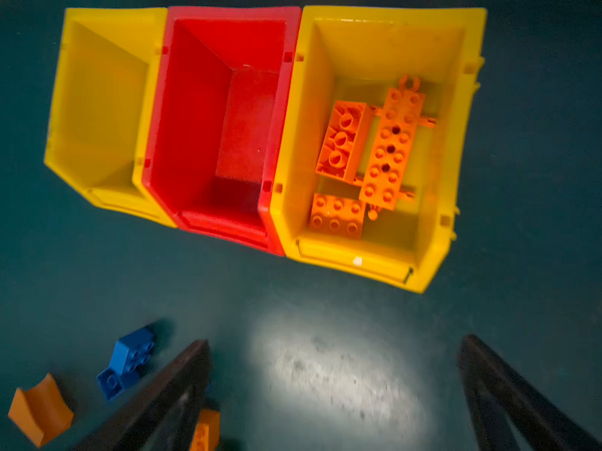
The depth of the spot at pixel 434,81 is 20.1 centimetres.
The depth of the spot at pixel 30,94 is 39.5 centimetres.
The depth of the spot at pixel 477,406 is 8.3 centimetres.
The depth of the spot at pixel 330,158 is 22.0 centimetres.
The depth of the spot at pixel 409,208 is 22.0 centimetres.
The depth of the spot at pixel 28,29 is 39.3 centimetres.
